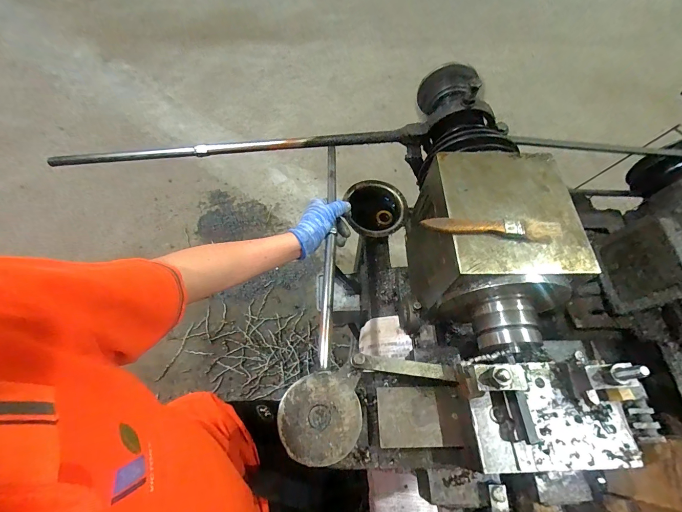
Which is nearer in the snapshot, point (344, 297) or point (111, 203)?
point (344, 297)

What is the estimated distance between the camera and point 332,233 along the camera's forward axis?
21.07 inches

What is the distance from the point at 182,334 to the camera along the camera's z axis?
1.291 metres

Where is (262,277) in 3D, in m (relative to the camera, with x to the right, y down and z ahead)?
(-0.337, 0.091, 1.403)

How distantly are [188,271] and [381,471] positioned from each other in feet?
1.358

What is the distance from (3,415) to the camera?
0.146 metres

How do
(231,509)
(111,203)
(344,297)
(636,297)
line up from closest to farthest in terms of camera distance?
(231,509), (636,297), (344,297), (111,203)

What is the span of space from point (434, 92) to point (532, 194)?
0.279m

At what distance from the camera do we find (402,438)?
394mm

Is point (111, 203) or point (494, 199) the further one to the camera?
point (111, 203)

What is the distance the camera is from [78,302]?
23.0cm

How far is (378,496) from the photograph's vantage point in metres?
0.491

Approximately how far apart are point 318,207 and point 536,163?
31.5cm

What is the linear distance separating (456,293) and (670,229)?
12.69 inches

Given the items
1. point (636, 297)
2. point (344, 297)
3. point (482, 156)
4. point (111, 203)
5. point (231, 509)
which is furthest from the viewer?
point (111, 203)

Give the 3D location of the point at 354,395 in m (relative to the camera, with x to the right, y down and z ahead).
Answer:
(0.016, 0.174, 0.408)

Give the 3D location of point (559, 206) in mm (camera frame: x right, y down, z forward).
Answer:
(257, -59, 384)

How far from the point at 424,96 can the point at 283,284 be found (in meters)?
1.011

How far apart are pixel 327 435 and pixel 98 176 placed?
171.8 centimetres

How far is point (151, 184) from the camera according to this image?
1.590 meters

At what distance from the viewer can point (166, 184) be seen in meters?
1.605

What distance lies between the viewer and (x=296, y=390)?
0.406m

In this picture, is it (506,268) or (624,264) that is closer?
(506,268)
